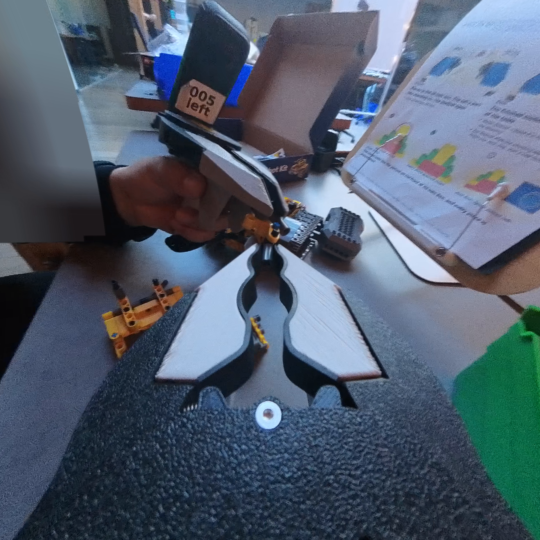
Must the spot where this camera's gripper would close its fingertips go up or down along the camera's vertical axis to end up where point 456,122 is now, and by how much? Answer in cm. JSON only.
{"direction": "up", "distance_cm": 18.1}

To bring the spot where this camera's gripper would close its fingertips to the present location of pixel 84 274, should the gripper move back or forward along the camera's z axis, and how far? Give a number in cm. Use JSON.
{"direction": "forward", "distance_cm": 12.2}

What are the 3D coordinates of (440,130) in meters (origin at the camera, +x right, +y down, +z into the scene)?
(0.235, -0.192, 0.312)

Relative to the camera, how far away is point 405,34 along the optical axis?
235.5 cm

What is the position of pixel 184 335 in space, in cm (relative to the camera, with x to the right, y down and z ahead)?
(-2.8, 2.2, 7.5)

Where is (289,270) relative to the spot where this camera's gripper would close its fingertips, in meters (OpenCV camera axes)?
(0.010, 0.014, -0.043)

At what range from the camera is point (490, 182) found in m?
0.260

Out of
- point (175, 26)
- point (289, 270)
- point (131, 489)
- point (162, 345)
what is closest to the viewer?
point (131, 489)

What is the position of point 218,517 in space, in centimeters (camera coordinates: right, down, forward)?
(-0.9, 4.2, 3.8)

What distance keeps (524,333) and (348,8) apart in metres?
3.252

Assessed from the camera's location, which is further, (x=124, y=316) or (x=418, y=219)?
(x=418, y=219)

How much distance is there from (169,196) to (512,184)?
0.362 m

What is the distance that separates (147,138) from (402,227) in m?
0.689

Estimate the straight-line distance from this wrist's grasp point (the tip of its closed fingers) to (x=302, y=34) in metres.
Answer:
0.715

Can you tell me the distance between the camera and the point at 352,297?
93mm

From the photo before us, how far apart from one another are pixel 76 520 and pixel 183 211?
0.208 meters

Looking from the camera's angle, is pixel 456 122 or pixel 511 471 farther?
pixel 456 122

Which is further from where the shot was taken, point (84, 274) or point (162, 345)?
point (84, 274)

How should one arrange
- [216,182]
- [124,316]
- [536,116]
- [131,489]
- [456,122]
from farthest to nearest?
[456,122]
[536,116]
[124,316]
[216,182]
[131,489]

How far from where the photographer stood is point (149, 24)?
291.1 centimetres

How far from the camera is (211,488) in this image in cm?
4.1

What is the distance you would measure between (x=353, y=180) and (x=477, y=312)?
0.871ft

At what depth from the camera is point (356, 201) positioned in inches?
20.19

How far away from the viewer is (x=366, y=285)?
31.9 centimetres

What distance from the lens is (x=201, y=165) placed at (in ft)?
0.513

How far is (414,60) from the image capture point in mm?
3409

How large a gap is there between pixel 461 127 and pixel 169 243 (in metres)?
0.391
